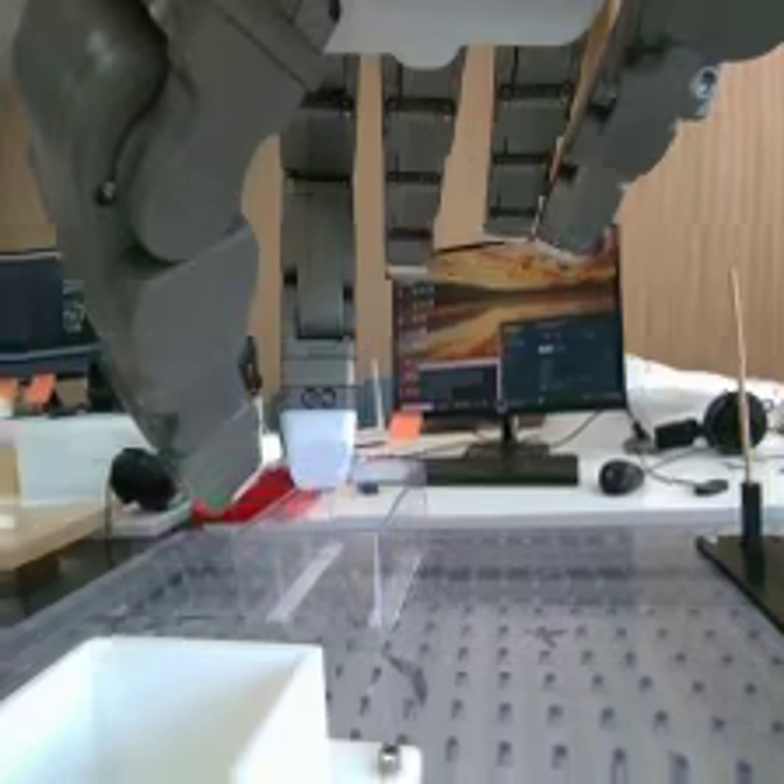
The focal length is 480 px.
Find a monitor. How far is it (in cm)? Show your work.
Pixel: (491, 330)
Edges: (396, 332), (620, 320)
Apparent size = sqrt((620 - 396)^2 + (332 - 320)^2) = 224 px
Real size ≈ 51.1 cm
Depth = focal length * real size / apparent size = 480 * 51.1 / 224 = 109.5 cm
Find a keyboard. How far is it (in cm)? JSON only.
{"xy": [533, 470], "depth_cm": 92.4}
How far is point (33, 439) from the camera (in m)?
1.284
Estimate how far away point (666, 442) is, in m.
1.010
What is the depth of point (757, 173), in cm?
225.6
